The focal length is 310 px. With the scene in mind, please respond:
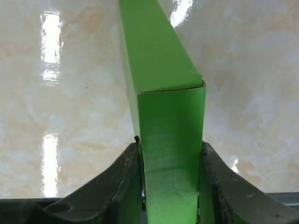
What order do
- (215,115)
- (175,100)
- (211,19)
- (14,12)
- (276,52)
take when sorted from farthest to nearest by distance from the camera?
(215,115)
(276,52)
(211,19)
(14,12)
(175,100)

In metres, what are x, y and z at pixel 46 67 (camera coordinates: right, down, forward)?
(-0.074, -0.033, 0.228)

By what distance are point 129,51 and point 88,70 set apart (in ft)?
0.361

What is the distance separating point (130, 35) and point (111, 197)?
0.287 feet

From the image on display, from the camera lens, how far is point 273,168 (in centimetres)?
33.8

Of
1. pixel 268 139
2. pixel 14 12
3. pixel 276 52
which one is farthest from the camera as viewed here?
pixel 268 139

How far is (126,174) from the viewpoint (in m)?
0.101

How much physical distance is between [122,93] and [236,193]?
0.178 metres

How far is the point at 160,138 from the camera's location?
0.117m

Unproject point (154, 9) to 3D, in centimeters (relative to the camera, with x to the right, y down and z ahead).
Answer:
(0.3, -6.0, 17.9)

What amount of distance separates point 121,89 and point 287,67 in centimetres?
14.7

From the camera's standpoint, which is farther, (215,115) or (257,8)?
(215,115)

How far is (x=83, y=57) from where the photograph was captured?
9.00 inches

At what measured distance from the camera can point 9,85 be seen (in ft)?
0.758

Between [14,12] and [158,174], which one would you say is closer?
[158,174]

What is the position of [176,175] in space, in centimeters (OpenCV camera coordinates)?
(1.2, 2.7, 12.9)

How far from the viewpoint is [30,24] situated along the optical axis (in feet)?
0.688

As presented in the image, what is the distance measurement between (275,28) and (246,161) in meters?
0.145

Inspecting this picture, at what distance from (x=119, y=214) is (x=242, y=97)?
22.5cm

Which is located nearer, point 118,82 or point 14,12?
point 14,12

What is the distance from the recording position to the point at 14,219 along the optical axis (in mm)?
35

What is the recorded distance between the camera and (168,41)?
13.7 cm

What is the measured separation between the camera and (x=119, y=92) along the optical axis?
0.820ft
